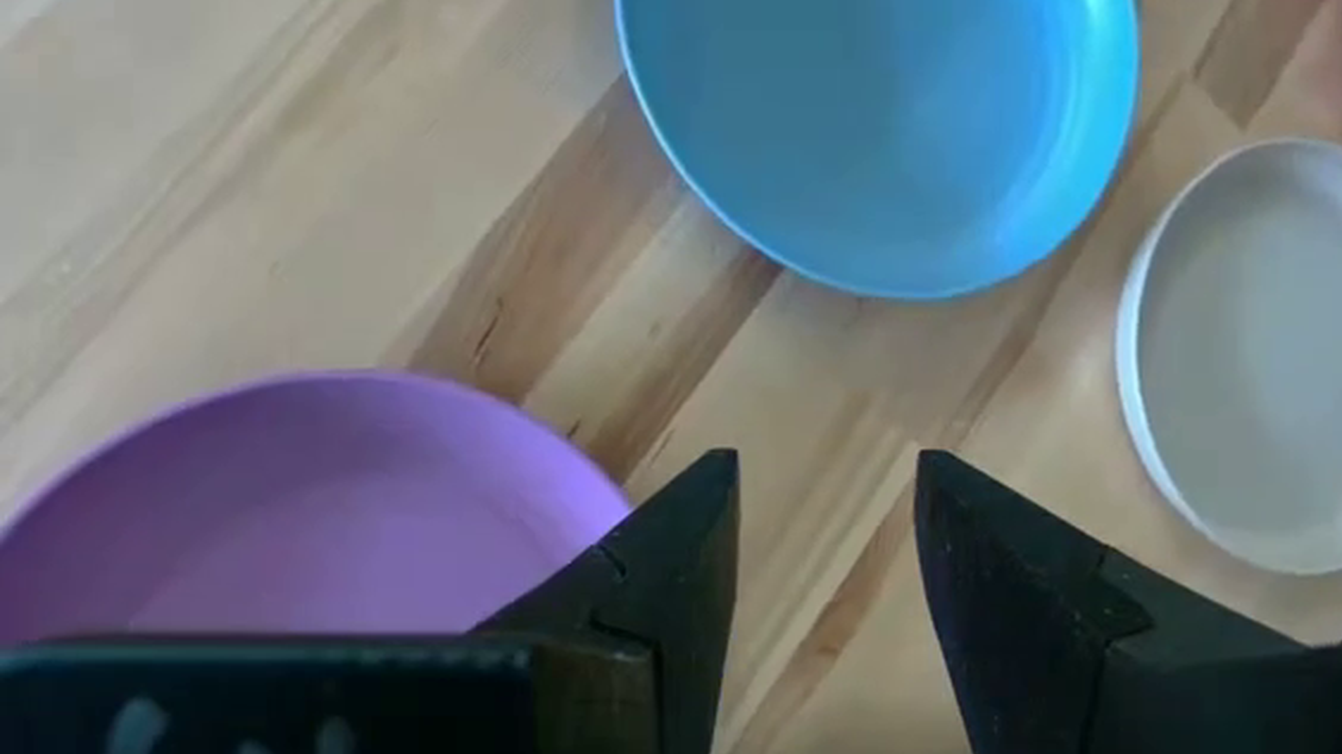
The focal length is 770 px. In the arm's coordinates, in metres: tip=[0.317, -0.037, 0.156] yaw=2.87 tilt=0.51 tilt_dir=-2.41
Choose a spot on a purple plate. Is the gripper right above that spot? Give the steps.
Purple plate: pixel (324, 503)
Spot straight below the gripper: (659, 443)
Gap right in the picture: about -0.104 m
Gap up in the picture: about -0.017 m
Picture right, in the arm's axes = (cos(yaw), sin(yaw)) = (cos(2.87), sin(2.87)) = (-0.963, 0.268)
Picture up, in the arm's axes = (-sin(yaw), cos(yaw)) = (-0.268, -0.963)
Move = gap right * picture right + gap up * picture up = -0.104 * (-0.963, 0.268) + (-0.017) * (-0.268, -0.963) = (0.105, -0.012) m
Target = tip + move = (0.317, -0.037) + (0.105, -0.012) = (0.422, -0.049) m
Distance to move = sqrt(0.105^2 + (-0.012)^2) = 0.106 m
Lined up (within 0.02 m)? 0.106 >= 0.02, so no
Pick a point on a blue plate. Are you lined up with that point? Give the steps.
Blue plate: pixel (881, 60)
Spot straight below the gripper: (659, 443)
Gap right in the picture: about 0.082 m
Gap up in the picture: about 0.145 m
Picture right, in the arm's axes = (cos(yaw), sin(yaw)) = (cos(2.87), sin(2.87)) = (-0.963, 0.268)
Picture up, in the arm's axes = (-sin(yaw), cos(yaw)) = (-0.268, -0.963)
Move = gap right * picture right + gap up * picture up = 0.082 * (-0.963, 0.268) + 0.145 * (-0.268, -0.963) = (-0.118, -0.118) m
Target = tip + move = (0.317, -0.037) + (-0.118, -0.118) = (0.199, -0.155) m
Distance to move = sqrt((-0.118)^2 + (-0.118)^2) = 0.167 m
Lined up (within 0.02 m)? 0.167 >= 0.02, so no
